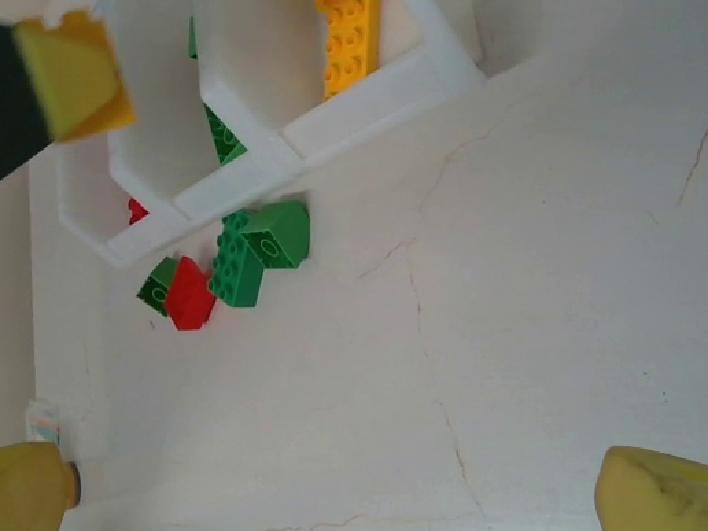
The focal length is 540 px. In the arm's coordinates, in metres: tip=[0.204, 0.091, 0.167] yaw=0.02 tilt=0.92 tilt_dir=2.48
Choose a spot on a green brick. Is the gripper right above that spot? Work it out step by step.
Green brick: pixel (276, 232)
Spot straight below the gripper: (628, 383)
Gap right in the image ≈ -0.179 m
Gap up in the image ≈ 0.073 m
Image right, in the arm's axes = (cos(yaw), sin(yaw)) = (cos(0.02), sin(0.02)) = (1.000, 0.020)
Image up, in the arm's axes = (-sin(yaw), cos(yaw)) = (-0.020, 1.000)
Move = gap right · image right + gap up · image up = -0.179 · (1.000, 0.020) + 0.073 · (-0.020, 1.000) = (-0.180, 0.069) m
New position = tip + move = (0.204, 0.091) + (-0.180, 0.069) = (0.024, 0.160) m
Distance to move = √((-0.180)² + 0.069²) = 0.193 m
Lined up (within 0.02 m)? 0.193 ≥ 0.02, so no
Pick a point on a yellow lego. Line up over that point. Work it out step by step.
Yellow lego: pixel (351, 17)
Spot straight below the gripper: (628, 383)
Gap right in the image ≈ -0.132 m
Gap up in the image ≈ 0.191 m
Image right, in the arm's axes = (cos(yaw), sin(yaw)) = (cos(0.02), sin(0.02)) = (1.000, 0.020)
Image up, in the arm's axes = (-sin(yaw), cos(yaw)) = (-0.020, 1.000)
Move = gap right · image right + gap up · image up = -0.132 · (1.000, 0.020) + 0.191 · (-0.020, 1.000) = (-0.136, 0.188) m
New position = tip + move = (0.204, 0.091) + (-0.136, 0.188) = (0.068, 0.279) m
Distance to move = √((-0.136)² + 0.188²) = 0.232 m
Lined up before moving (within 0.02 m)? 0.232 ≥ 0.02, so no
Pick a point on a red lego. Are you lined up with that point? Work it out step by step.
Red lego: pixel (191, 301)
Spot straight below the gripper: (628, 383)
Gap right in the image ≈ -0.285 m
Gap up in the image ≈ 0.033 m
Image right, in the arm's axes = (cos(yaw), sin(yaw)) = (cos(0.02), sin(0.02)) = (1.000, 0.020)
Image up, in the arm's axes = (-sin(yaw), cos(yaw)) = (-0.020, 1.000)
Move = gap right · image right + gap up · image up = -0.285 · (1.000, 0.020) + 0.033 · (-0.020, 1.000) = (-0.286, 0.027) m
New position = tip + move = (0.204, 0.091) + (-0.286, 0.027) = (-0.082, 0.118) m
Distance to move = √((-0.286)² + 0.027²) = 0.287 m
Lined up (within 0.02 m)? 0.287 ≥ 0.02, so no
